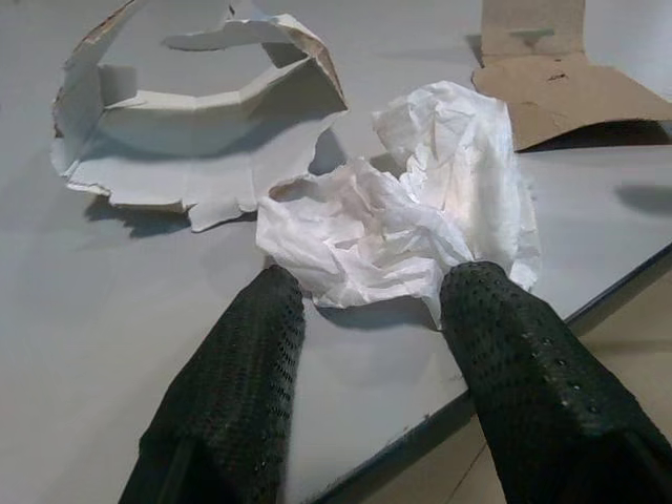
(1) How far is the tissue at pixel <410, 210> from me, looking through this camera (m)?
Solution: 0.102
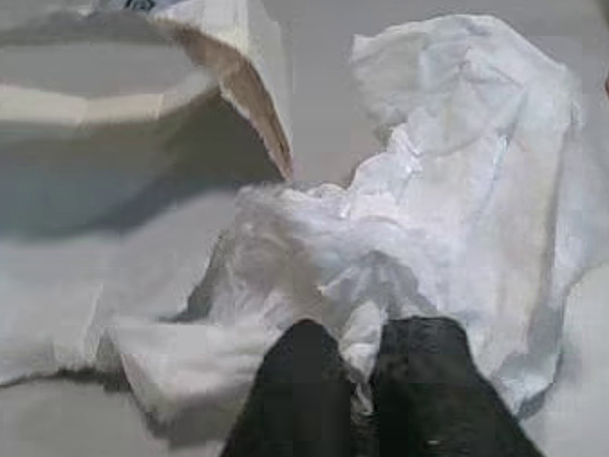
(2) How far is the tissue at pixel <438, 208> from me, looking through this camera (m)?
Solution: 0.118
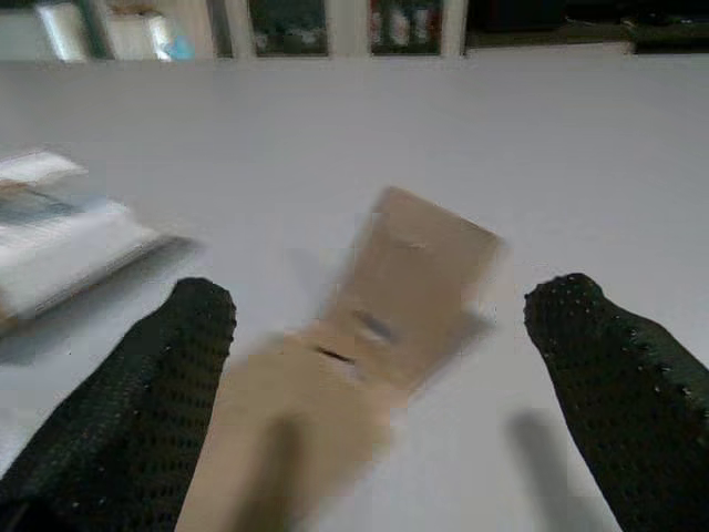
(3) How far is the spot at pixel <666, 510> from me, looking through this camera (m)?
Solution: 0.064
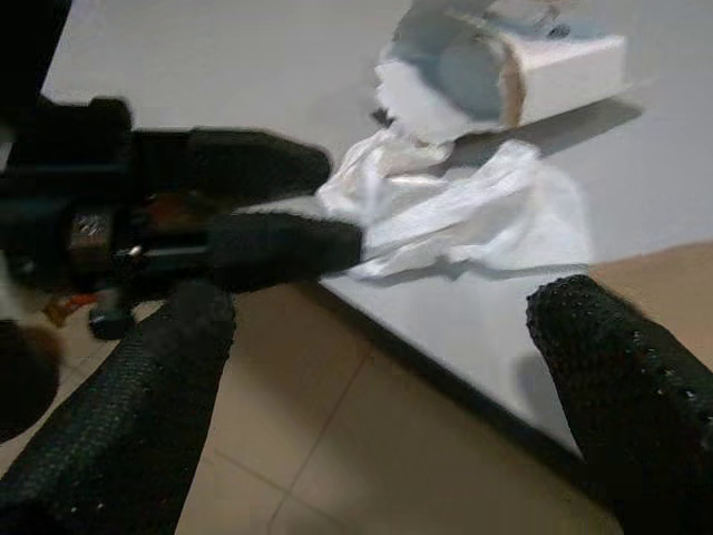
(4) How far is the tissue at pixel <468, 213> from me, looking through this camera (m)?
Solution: 0.144
